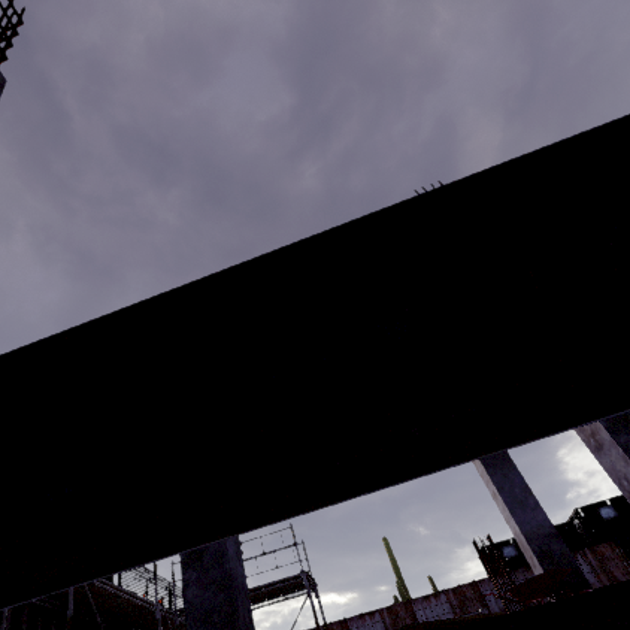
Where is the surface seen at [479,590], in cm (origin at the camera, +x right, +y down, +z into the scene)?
(940, 1627, 2774)

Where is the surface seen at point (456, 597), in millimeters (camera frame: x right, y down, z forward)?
(8059, 16762, 27627)

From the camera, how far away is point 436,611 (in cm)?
2726

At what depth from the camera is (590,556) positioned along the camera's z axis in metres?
28.2

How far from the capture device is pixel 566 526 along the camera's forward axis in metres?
34.5

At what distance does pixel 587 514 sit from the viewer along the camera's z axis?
32071 millimetres

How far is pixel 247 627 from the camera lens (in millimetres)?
4911

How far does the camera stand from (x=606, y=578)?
2733 centimetres

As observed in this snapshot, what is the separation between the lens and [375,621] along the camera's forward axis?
2730cm

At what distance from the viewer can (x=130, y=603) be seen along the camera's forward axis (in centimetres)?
1100

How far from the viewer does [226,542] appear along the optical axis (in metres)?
5.33
